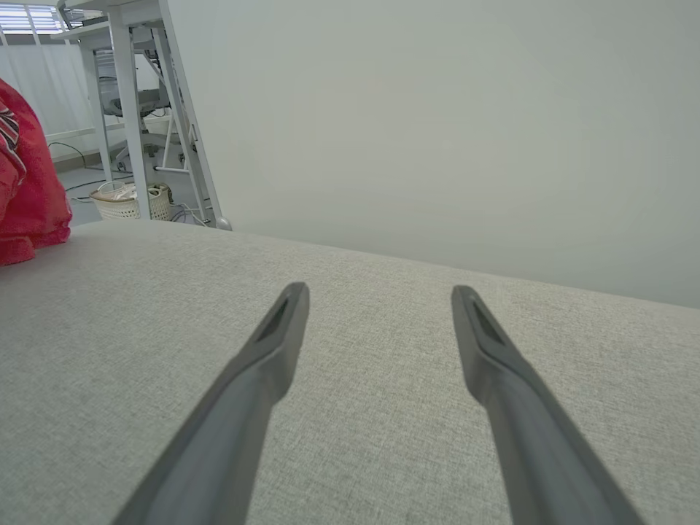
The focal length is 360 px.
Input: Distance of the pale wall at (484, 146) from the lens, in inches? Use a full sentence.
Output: From where the picture was taken, the pale wall at (484, 146) is about 19 inches away.
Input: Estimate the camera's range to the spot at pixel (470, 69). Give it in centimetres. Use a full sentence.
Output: The camera sees the spot at pixel (470, 69) at a depth of 44 centimetres.
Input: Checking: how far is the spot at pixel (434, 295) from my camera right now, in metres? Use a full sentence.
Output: Relative to the camera, the spot at pixel (434, 295) sits at a depth of 0.31 metres.
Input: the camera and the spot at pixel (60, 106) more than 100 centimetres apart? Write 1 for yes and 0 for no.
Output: 1
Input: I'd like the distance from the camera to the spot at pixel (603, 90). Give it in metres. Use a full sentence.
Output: The distance from the camera to the spot at pixel (603, 90) is 0.38 metres.
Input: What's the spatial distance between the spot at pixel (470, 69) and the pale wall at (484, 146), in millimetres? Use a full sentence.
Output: The straight-line distance between the spot at pixel (470, 69) and the pale wall at (484, 146) is 98 millimetres.
